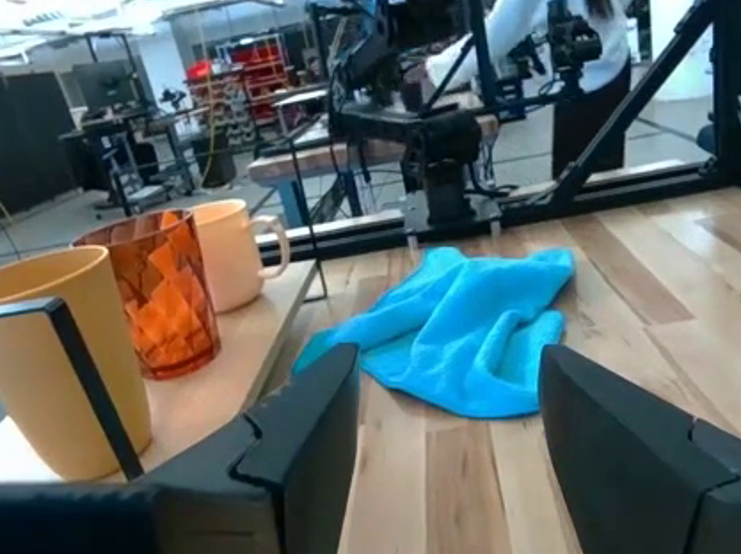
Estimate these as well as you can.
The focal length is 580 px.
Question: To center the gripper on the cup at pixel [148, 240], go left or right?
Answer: left

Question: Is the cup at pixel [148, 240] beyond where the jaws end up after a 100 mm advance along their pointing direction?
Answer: yes

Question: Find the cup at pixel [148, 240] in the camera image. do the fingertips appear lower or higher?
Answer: lower

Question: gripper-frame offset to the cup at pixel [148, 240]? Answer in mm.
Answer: 194 mm left; 61 mm down; 292 mm forward

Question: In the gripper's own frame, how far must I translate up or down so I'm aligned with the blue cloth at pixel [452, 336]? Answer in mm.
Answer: 157 mm down

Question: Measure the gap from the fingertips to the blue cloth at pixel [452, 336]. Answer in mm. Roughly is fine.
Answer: 372 mm

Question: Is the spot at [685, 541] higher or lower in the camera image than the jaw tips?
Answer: lower

